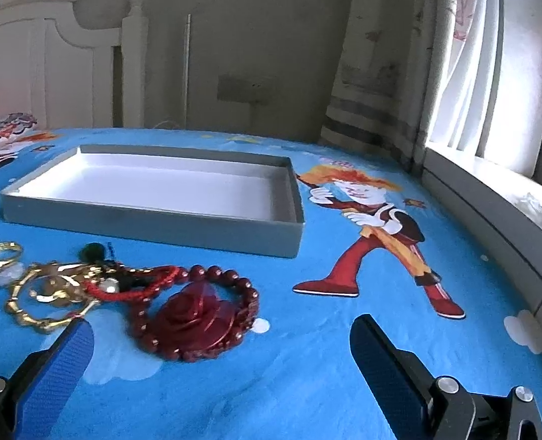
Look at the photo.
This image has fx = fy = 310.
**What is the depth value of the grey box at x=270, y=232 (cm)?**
It's roughly 24.1 centimeters from the lens.

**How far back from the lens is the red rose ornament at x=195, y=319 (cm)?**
The depth is 15.0 centimeters.

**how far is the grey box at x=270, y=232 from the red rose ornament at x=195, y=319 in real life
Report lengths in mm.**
Roughly 106 millimeters.

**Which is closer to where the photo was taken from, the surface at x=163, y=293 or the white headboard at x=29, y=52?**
The surface at x=163, y=293 is nearer.

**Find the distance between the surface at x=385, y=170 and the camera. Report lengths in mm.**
552 millimeters, roughly.

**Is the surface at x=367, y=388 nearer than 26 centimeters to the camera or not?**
yep

